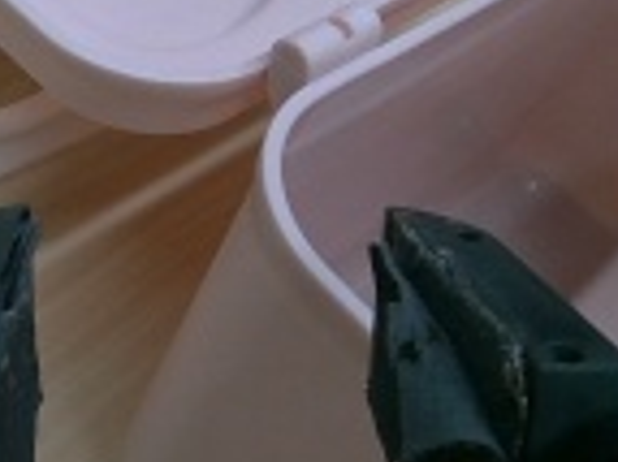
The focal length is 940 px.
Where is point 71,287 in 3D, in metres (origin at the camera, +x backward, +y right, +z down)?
(-0.261, -0.068, 0.016)

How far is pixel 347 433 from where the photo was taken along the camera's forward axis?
0.151 metres

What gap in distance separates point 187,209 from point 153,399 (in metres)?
0.102

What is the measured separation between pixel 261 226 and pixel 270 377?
3.0 cm

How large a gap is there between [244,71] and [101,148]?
0.142 metres

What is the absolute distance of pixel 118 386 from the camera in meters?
0.249

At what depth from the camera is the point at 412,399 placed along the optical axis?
0.088m

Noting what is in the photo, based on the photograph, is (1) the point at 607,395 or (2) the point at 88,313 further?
(2) the point at 88,313

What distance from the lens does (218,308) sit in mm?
165

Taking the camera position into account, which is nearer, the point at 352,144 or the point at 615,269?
the point at 352,144

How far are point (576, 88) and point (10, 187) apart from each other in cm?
18.1

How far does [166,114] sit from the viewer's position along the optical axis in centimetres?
16.2

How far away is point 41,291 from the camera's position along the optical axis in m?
0.257

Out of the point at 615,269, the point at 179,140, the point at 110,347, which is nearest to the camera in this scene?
the point at 110,347

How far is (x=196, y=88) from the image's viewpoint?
159 millimetres

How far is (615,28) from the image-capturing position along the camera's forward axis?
0.287m

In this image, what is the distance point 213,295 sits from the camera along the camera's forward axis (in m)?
0.166

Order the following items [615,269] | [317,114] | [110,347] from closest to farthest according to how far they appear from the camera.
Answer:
[317,114] < [110,347] < [615,269]

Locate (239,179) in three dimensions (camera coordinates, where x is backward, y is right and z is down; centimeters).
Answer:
(-30.8, -2.3, -1.7)

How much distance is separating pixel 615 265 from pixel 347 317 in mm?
232

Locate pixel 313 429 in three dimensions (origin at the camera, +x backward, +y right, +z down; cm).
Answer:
(-15.7, 0.0, 3.3)

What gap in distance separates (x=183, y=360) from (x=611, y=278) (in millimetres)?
201

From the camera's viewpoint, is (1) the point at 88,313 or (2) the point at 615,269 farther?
(2) the point at 615,269
